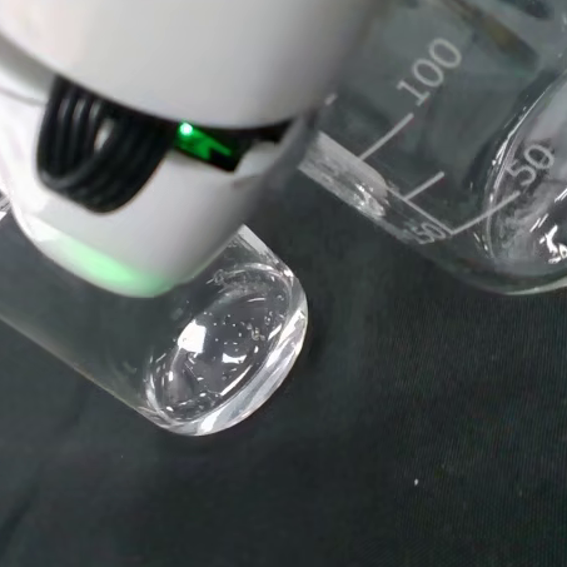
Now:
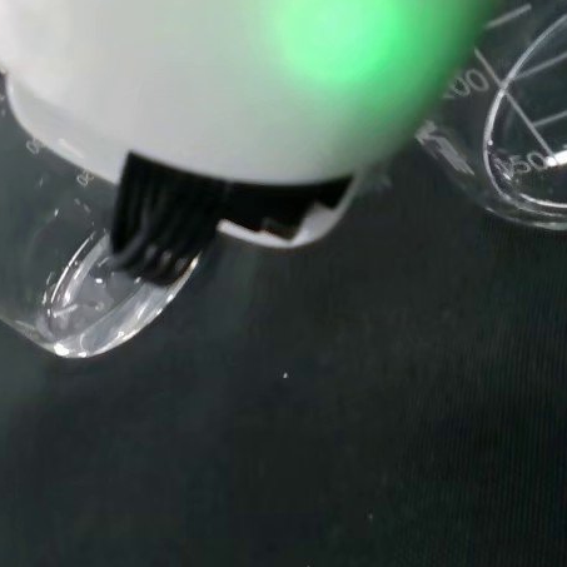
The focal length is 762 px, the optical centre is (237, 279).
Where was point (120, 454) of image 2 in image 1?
[257, 540]
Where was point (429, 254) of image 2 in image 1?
[542, 376]
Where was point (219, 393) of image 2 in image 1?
[349, 490]
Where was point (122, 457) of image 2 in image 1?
[259, 543]
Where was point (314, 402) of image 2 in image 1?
[449, 510]
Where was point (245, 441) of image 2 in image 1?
[385, 541]
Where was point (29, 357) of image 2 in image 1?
[137, 428]
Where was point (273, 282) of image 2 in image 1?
[386, 383]
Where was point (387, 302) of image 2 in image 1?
[506, 419]
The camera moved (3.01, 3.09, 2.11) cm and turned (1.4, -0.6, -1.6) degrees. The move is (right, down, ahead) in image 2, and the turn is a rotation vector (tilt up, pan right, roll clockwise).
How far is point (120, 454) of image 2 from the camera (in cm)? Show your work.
Same point in image 1: (257, 540)
Lens distortion: small
With the camera's turn undone = (257, 540) rotated by (-1.4, 0.6, 1.6) degrees = (258, 562)
Disparity in x = 258 − 120 = 138 px
Pixels from centre = 258 − 237 = 21 px
Depth = (focal length × move right − pixels from centre × move ahead) ÷ disparity = (762 × 3.01 − 21 × 2.11) ÷ 138 = (2293.62 − 44.31) ÷ 138 = 2249.31 ÷ 138 = 16.3 cm
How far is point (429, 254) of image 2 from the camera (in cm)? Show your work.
Same point in image 1: (542, 376)
Lens distortion: small
With the camera's turn undone = (542, 376) rotated by (-1.4, 0.6, 1.6) degrees = (549, 404)
Disparity in y = 404 − 254 = 150 px
Pixels from centre = 404 − 279 = 125 px
Depth = (focal length × move down − pixels from centre × move ahead) ÷ disparity = (762 × 3.09 − 125 × 2.11) ÷ 150 = (2354.58 − 263.75) ÷ 150 = 2090.83 ÷ 150 = 13.9 cm
